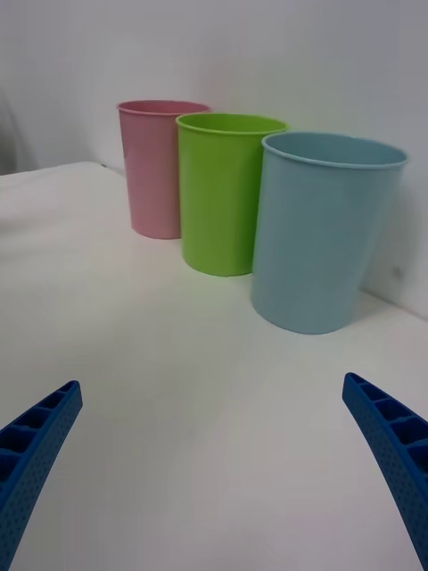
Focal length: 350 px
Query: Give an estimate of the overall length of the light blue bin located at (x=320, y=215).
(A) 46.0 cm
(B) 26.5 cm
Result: (B) 26.5 cm
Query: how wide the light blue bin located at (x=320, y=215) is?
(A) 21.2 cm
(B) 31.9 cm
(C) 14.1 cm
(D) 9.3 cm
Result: (C) 14.1 cm
